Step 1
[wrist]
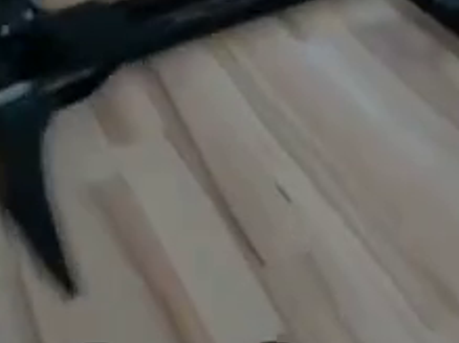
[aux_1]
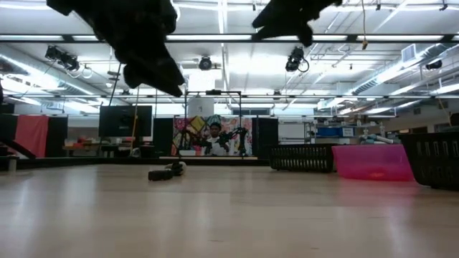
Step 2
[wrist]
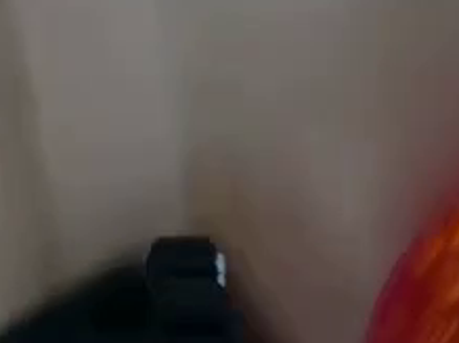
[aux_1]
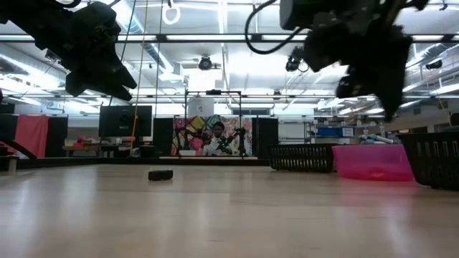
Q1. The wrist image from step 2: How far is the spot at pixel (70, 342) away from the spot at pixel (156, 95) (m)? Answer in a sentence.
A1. In the real scene, the spot at pixel (70, 342) and the spot at pixel (156, 95) are separated by 0.078m, point to point.

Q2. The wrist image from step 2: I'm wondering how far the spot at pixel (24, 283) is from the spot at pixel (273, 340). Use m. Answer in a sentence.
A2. The distance of the spot at pixel (273, 340) from the spot at pixel (24, 283) is about 0.083m.

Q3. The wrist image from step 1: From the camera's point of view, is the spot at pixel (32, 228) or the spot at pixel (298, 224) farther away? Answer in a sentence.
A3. Given the spot at pixel (298, 224) and the spot at pixel (32, 228), the farther one from the lens is the spot at pixel (298, 224).

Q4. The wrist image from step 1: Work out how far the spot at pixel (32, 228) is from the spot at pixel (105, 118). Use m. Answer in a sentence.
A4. The estimated distance from the spot at pixel (105, 118) to the spot at pixel (32, 228) is 0.307m.

